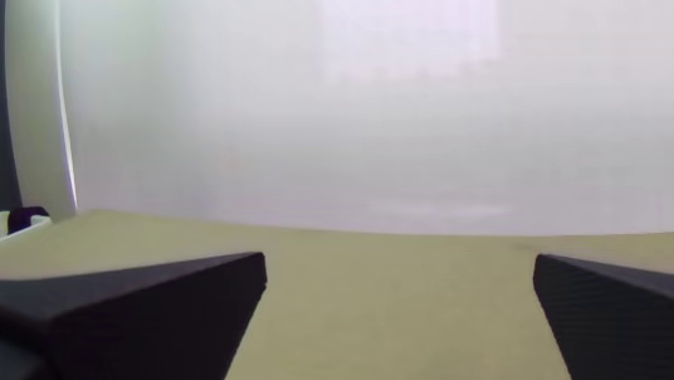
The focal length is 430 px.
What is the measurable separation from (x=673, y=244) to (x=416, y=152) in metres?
0.42

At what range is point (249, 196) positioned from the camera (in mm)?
857

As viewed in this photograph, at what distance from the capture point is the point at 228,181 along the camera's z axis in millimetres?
872

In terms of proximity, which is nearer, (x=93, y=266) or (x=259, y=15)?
(x=93, y=266)

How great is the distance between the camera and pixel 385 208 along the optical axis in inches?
29.01

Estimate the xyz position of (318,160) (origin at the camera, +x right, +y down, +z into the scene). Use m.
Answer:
(-0.033, -0.052, 0.769)

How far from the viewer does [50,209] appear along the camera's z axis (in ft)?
4.25

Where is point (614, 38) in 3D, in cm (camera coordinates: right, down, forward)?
(40.2, -22.0, 51.1)

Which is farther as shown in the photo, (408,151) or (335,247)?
(408,151)

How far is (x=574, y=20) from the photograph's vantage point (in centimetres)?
53.1

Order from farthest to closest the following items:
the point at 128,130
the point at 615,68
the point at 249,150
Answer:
1. the point at 128,130
2. the point at 249,150
3. the point at 615,68

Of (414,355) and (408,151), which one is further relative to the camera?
(408,151)

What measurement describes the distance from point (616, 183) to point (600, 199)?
37 mm

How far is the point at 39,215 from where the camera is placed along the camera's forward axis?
843 millimetres

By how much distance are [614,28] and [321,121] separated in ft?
1.66

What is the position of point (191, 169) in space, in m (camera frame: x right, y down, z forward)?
(-0.319, -0.041, 0.911)

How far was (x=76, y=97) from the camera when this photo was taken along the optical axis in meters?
1.07

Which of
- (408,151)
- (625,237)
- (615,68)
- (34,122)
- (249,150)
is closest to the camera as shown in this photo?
(625,237)

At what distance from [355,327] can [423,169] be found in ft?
1.22

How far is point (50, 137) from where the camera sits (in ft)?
3.90

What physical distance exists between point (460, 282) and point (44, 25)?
55.87 inches

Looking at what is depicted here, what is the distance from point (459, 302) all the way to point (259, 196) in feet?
1.75

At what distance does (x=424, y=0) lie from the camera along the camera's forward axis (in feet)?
2.03
